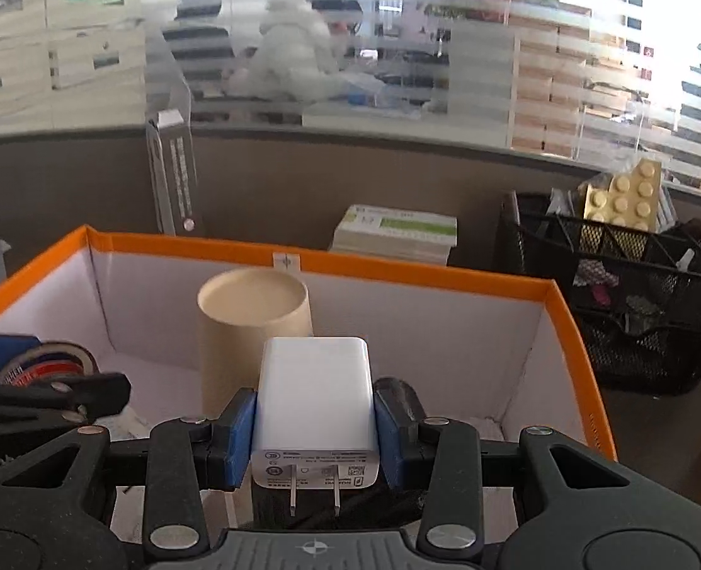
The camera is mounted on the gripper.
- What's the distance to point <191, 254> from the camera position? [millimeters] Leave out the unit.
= 257
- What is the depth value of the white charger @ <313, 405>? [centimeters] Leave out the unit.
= 12.5
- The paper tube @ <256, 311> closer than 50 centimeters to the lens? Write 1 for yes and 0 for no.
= 1
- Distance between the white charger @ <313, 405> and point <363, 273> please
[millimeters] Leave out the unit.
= 126
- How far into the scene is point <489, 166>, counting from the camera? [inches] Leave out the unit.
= 14.2
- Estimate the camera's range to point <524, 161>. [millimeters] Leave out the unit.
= 353
